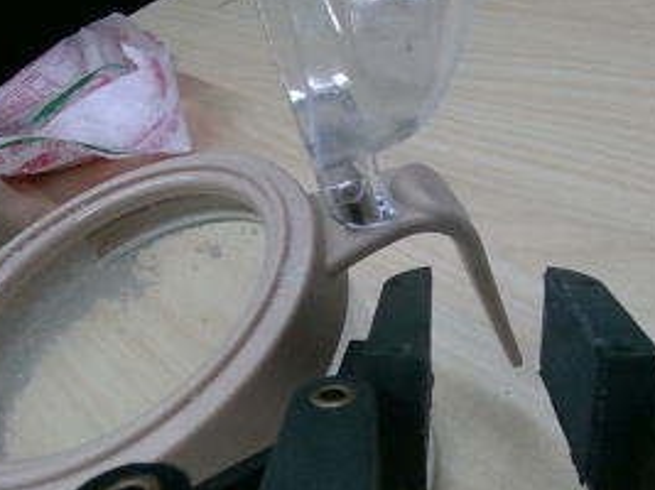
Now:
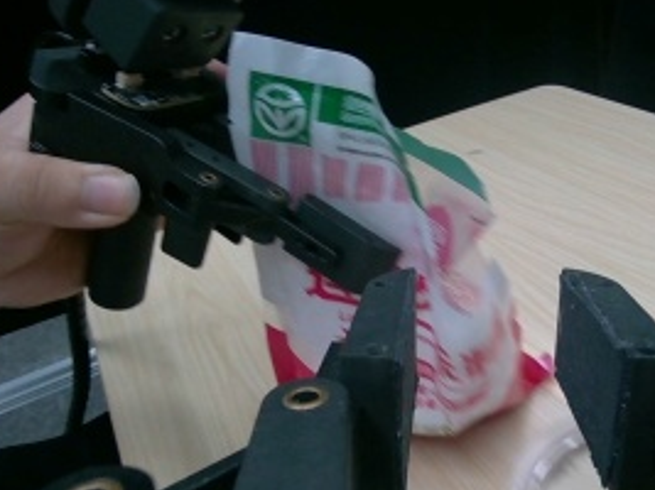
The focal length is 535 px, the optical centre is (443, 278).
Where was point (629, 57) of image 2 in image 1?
out of view
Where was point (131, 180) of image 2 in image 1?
out of view
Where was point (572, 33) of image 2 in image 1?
out of view
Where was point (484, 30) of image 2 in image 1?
out of view
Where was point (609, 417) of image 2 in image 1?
on the gripper
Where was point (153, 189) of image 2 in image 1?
out of view
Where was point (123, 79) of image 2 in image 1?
out of view
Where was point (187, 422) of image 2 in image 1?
out of view
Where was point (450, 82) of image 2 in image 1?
out of view
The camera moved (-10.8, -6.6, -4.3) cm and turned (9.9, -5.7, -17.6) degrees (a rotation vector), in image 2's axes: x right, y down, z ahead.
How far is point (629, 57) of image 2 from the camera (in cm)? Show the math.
In image 1: out of view, so can't triangulate
Depth by eye ~ 153.3 cm
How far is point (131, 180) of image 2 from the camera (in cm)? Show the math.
In image 1: out of view, so can't triangulate
Depth by eye ~ 16.8 cm
